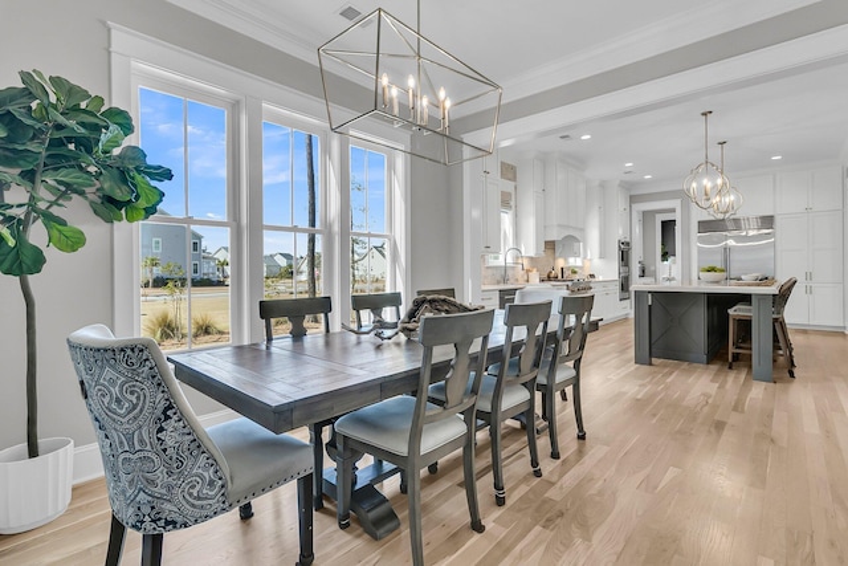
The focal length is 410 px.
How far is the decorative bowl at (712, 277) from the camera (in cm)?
508.6
